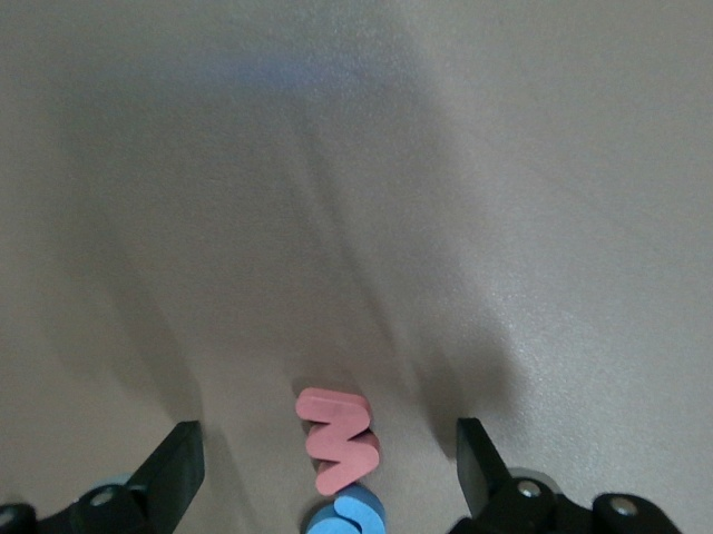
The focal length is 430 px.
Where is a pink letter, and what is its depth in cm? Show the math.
Position in the image: (339, 439)
Opposite edges: (327, 389), (352, 483)
Size in the image = sqrt((352 - 327)^2 + (483 - 389)^2) = 97 px
Real size: about 3.2 cm
Distance = focal length * real size / size in the image = 430 * 3.2 / 97 = 14.2 cm
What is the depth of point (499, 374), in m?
0.144
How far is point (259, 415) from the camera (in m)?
0.153
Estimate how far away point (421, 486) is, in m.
0.150
